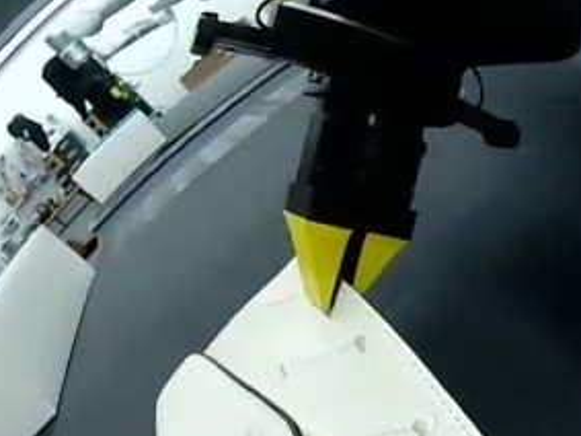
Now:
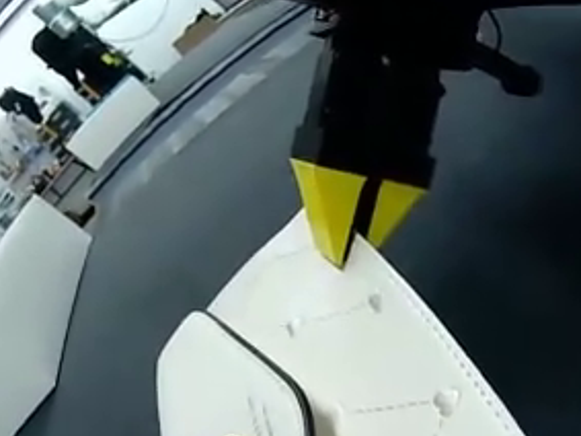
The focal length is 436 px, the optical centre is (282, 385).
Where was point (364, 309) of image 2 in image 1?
[350, 350]
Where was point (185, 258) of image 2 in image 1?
[186, 296]
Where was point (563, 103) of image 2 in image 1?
[550, 149]
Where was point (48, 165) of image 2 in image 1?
[53, 194]
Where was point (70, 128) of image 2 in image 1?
[77, 158]
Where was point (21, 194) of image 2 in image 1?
[26, 221]
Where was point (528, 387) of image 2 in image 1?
[504, 423]
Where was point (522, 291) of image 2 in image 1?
[502, 332]
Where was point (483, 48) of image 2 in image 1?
[465, 104]
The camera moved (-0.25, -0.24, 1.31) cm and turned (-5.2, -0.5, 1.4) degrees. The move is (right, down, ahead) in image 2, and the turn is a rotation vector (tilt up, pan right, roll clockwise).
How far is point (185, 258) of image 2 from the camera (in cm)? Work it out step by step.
Same point in image 1: (186, 296)
Lens distortion: too large to triangulate
Estimated depth ≈ 40.7 cm
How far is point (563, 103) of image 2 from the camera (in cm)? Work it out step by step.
Same point in image 1: (550, 149)
Lens distortion: too large to triangulate
Estimated depth ≈ 20.0 cm
